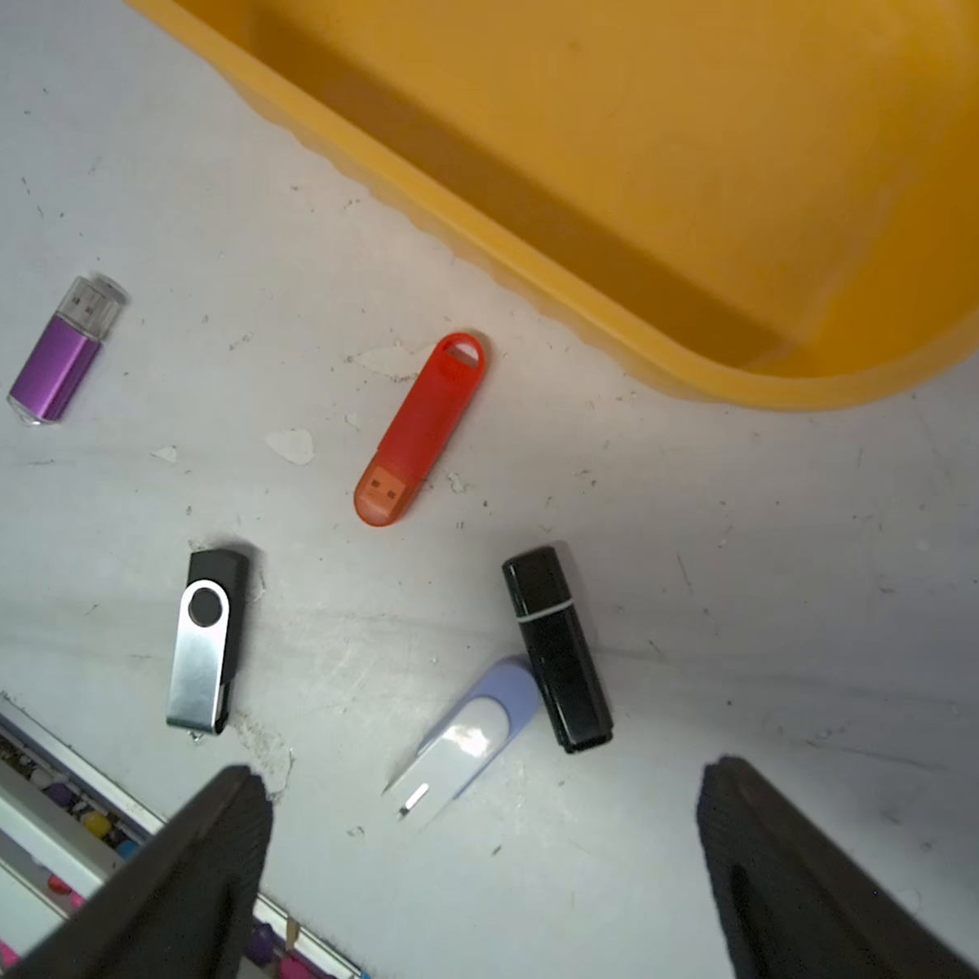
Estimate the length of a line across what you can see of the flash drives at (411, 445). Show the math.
True size ≈ 6.6 cm
Edges: (367, 524), (475, 334)
Apparent size = sqrt((475 - 367)^2 + (524 - 334)^2) = 219 px
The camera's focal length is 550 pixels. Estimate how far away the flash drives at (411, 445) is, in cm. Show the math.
Distance from the camera = focal length * true size / apparent size = 550 * 6.6 / 219 = 16.6 cm
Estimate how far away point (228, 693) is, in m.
0.18
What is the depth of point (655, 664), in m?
0.17
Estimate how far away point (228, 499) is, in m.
0.19
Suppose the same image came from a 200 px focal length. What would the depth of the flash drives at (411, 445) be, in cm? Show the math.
Distance from the camera = focal length * true size / apparent size = 200 * 6.6 / 219 = 6.0 cm
